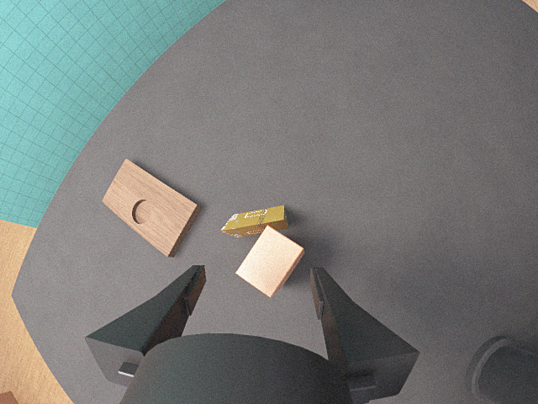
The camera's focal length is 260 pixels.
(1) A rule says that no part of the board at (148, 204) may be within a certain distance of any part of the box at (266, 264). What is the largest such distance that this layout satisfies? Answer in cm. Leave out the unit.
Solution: 9.6
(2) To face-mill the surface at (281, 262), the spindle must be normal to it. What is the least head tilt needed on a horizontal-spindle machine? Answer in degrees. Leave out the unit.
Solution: 90
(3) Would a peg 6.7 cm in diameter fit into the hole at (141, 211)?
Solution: No.
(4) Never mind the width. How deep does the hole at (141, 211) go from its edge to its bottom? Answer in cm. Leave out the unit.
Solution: 0.8
